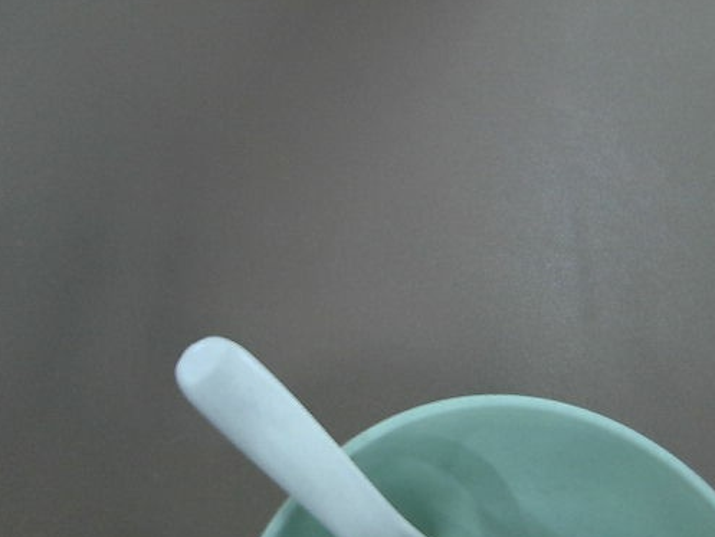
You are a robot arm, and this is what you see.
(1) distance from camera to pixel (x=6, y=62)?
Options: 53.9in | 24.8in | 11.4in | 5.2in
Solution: 11.4in
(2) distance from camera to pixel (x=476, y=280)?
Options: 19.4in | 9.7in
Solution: 9.7in
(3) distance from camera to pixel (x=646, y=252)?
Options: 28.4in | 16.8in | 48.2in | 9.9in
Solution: 9.9in
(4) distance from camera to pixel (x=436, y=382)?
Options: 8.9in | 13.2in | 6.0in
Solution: 8.9in
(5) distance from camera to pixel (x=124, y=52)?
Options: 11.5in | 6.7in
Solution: 11.5in
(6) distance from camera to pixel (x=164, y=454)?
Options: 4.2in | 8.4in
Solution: 8.4in
